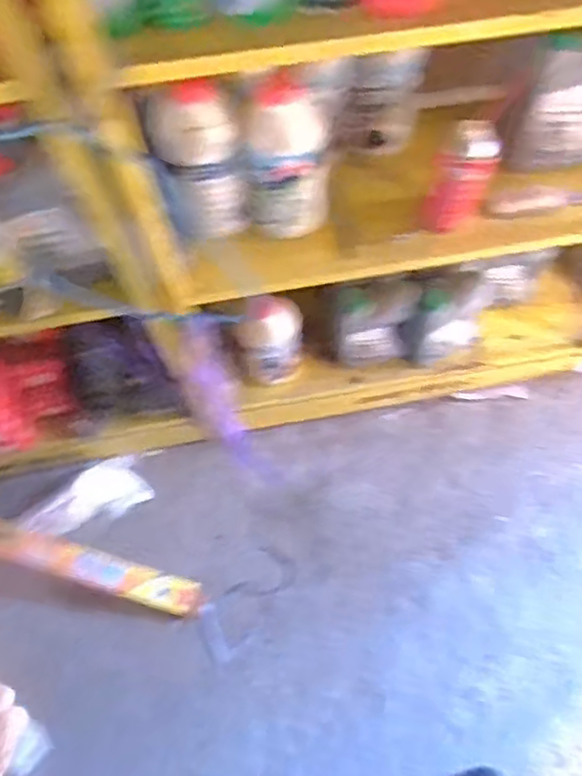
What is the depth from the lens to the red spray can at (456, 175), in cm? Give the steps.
Opposite edges: (482, 119), (444, 232)
True size across the line of sight ≈ 15.6 cm
Size in pixels = √((482 - 444)² + (232 - 119)²) = 119 px
Focal length ≈ 700 px
Distance = focal length × true size / size in pixels = 700 × 15.6 / 119 = 91.8 cm
